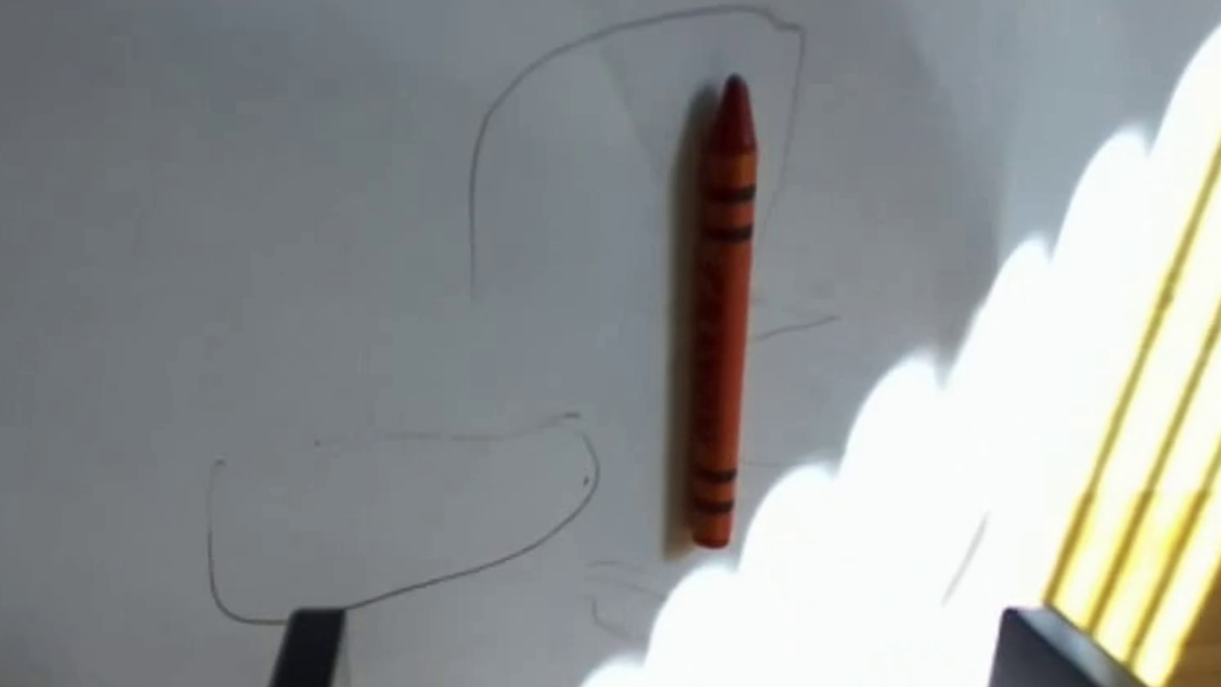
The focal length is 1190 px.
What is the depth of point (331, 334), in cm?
19.2
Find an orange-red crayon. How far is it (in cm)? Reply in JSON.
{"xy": [730, 144], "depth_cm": 18.9}
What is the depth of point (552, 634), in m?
0.231
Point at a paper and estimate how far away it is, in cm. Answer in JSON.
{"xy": [152, 301], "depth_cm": 18.2}
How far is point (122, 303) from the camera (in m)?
0.181
